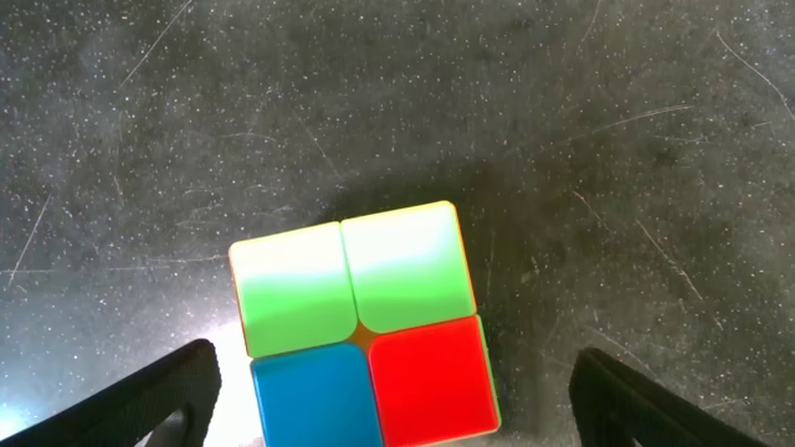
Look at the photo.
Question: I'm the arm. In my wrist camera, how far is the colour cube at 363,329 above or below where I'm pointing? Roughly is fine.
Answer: up: 16 mm

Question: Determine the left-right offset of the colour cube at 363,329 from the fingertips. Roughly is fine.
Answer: left: 7 mm

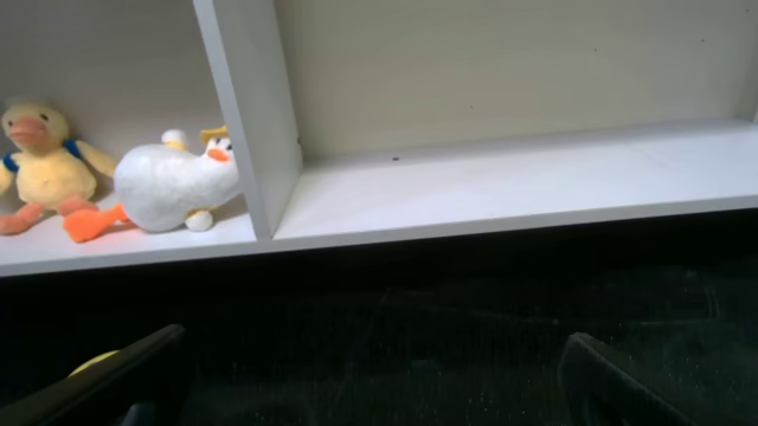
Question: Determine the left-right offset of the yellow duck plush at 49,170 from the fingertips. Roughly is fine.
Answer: left: 329 mm

